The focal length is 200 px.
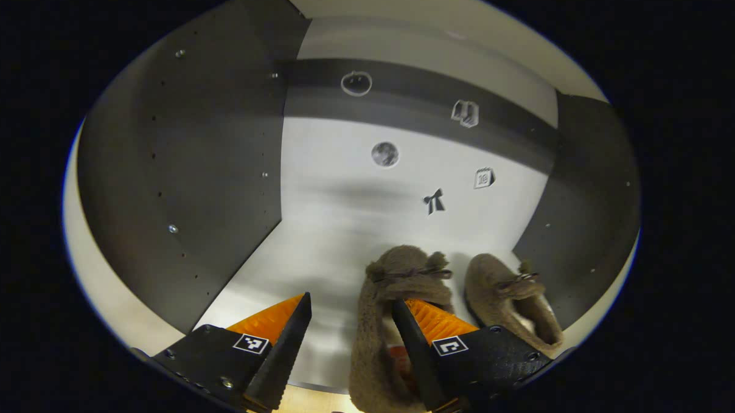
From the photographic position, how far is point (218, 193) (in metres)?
0.147

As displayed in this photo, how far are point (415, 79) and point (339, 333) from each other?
0.339 m

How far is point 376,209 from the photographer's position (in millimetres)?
306

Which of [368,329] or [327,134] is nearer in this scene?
[368,329]

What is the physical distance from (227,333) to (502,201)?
381 mm

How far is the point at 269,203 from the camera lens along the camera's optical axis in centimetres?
26.9

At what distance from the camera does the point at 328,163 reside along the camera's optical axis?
0.890 feet

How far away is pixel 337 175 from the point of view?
0.280 metres

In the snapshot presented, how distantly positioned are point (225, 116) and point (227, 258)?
17.1cm

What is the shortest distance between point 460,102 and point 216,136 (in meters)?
0.287

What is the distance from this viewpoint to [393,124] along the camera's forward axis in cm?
23.5

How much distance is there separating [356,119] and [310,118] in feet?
0.208

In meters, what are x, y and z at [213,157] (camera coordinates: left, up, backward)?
(0.138, 0.052, -0.129)

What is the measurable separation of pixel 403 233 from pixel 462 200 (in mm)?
118

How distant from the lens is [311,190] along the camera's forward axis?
296mm

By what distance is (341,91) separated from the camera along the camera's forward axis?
212 millimetres

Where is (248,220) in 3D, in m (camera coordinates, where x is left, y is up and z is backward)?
(0.152, -0.019, -0.216)

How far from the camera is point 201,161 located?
0.378 feet

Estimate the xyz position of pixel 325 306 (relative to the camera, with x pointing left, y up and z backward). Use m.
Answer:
(0.043, -0.119, -0.176)

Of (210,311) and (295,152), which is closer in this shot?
(210,311)

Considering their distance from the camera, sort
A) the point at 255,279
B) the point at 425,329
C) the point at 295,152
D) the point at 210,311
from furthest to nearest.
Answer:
the point at 295,152, the point at 255,279, the point at 210,311, the point at 425,329

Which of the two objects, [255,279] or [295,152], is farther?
[295,152]

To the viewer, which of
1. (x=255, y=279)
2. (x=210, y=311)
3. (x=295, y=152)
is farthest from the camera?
(x=295, y=152)
